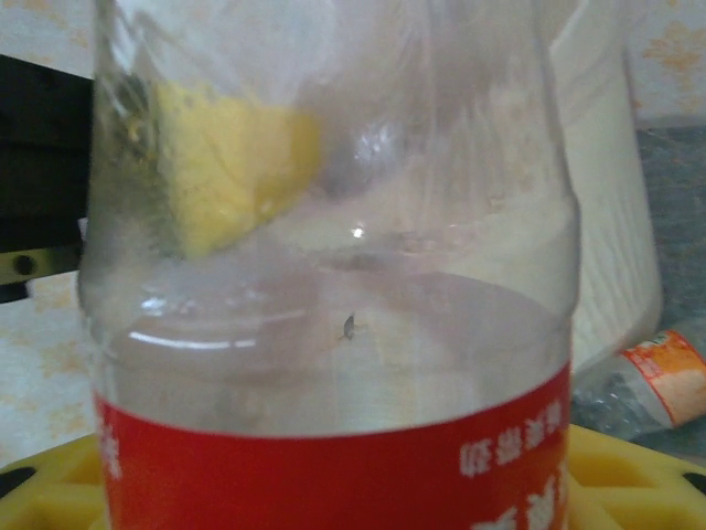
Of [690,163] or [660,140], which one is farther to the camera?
[660,140]

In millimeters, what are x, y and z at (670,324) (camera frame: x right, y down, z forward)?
(267, 53, 364)

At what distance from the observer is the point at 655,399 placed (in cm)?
29.8

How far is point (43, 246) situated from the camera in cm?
12.9

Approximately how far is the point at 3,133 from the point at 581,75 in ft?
0.70

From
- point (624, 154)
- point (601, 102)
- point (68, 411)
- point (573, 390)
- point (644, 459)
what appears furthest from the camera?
point (68, 411)

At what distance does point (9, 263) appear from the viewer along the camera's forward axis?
12.0 centimetres

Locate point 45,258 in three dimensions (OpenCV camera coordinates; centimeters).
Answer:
(-9.5, -0.1, 13.0)

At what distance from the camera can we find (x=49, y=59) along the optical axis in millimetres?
530

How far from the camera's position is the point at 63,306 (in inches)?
23.23

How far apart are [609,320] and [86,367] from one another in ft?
2.18

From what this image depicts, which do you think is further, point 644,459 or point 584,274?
point 584,274

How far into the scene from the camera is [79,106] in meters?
0.14

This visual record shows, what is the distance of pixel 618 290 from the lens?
293mm

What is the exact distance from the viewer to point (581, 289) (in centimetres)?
26.9

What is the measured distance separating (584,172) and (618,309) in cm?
13.4

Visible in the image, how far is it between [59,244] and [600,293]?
29.4 cm

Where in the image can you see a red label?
(331, 464)
